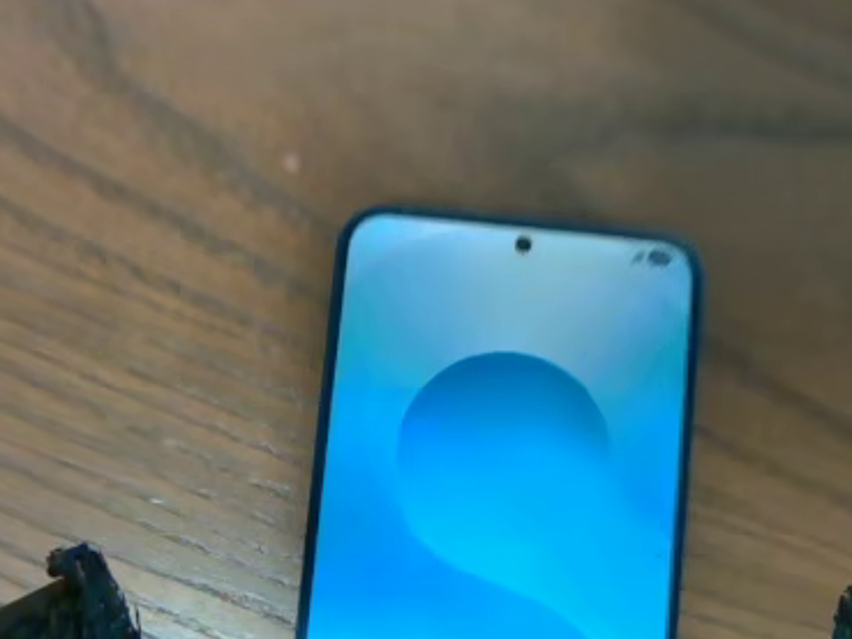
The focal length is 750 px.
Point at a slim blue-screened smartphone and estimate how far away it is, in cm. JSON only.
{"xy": [492, 575], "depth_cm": 14.6}
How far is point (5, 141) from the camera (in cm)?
15.8
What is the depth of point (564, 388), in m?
0.151
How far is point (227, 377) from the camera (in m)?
0.158
